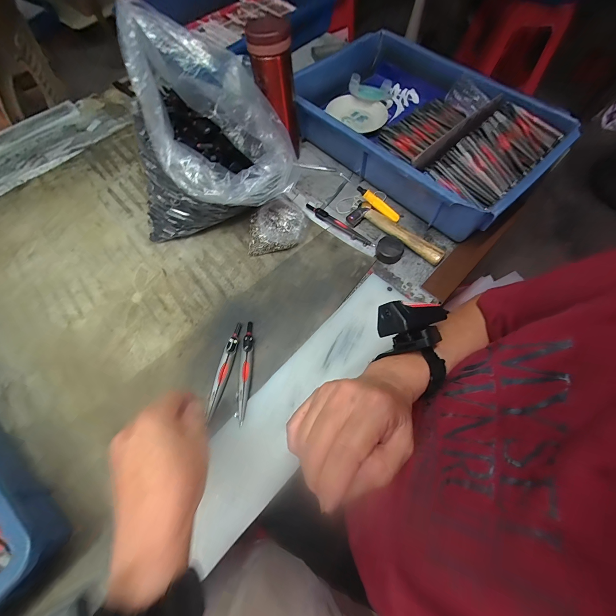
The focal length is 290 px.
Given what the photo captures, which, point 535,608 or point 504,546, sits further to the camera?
point 504,546

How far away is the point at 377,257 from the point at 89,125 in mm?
627

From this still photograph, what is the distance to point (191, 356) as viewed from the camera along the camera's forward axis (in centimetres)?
39.0

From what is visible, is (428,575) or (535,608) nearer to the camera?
(535,608)

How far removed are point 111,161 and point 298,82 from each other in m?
0.407

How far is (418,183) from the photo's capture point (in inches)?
16.62

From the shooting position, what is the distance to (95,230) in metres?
0.482

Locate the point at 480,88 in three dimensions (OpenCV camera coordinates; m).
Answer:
(0.315, -0.402, 0.533)

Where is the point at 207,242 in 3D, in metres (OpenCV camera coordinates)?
(-0.160, -0.105, 0.467)

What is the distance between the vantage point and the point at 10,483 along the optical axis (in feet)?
0.907

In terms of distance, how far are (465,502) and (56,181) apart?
74.3 centimetres

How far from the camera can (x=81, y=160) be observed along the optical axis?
543 millimetres

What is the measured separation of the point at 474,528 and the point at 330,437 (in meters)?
0.111

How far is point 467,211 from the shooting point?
402 millimetres

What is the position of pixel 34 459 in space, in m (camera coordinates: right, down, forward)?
(-0.313, 0.174, 0.333)

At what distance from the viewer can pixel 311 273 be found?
439mm

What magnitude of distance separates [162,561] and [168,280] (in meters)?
0.355

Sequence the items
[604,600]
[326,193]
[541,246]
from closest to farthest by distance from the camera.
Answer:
[604,600] < [326,193] < [541,246]

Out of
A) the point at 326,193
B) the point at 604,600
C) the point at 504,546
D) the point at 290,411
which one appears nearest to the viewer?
the point at 604,600

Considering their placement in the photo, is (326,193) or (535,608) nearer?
(535,608)

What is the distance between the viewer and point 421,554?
212mm

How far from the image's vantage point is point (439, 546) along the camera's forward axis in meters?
0.201

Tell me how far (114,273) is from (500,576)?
21.01 inches
